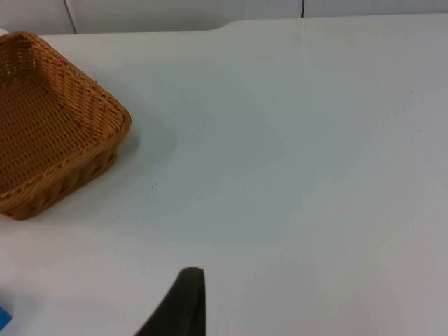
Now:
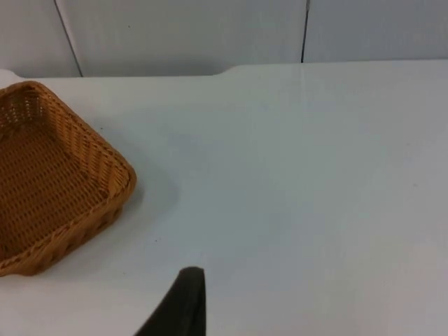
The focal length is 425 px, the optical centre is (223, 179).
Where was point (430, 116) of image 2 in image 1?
[433, 66]
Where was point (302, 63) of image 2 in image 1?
[302, 17]
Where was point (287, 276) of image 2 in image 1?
[287, 217]
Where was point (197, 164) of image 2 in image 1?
[194, 114]
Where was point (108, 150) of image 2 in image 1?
[101, 94]
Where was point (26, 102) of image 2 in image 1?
[18, 54]
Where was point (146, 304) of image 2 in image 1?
[142, 245]
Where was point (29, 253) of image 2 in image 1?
[20, 190]
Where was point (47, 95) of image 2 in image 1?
[40, 44]
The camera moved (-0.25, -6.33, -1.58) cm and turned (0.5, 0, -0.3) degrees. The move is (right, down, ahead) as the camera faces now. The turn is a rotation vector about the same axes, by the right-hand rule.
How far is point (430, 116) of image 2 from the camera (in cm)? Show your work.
Match in image 1: (433, 66)
Lens distortion: small
With the camera's turn undone = (433, 66) rotated by (-0.5, 0, 0.3) degrees = (433, 71)
Shift in y = 71 - 116 = -45 px
Pixels from centre = 71 - 179 = -108 px
Depth = (focal length * move down - pixels from centre * move ahead) / shift = (425 * (-6.33) - (-108) * (-1.58)) / (-45) = (-2690.25 - 170.64) / (-45) = -2860.89 / (-45) = 63.6 cm
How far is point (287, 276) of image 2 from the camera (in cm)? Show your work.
Match in image 1: (287, 217)
Lens distortion: small
With the camera's turn undone = (287, 217) rotated by (-0.5, 0, 0.3) degrees = (287, 221)
Shift in y = 221 - 276 = -55 px
Pixels from centre = 221 - 179 = 42 px
Depth = (focal length * move down - pixels from centre * move ahead) / shift = (425 * (-6.33) - 42 * (-1.58)) / (-55) = (-2690.25 - (-66.36)) / (-55) = -2623.89 / (-55) = 47.7 cm
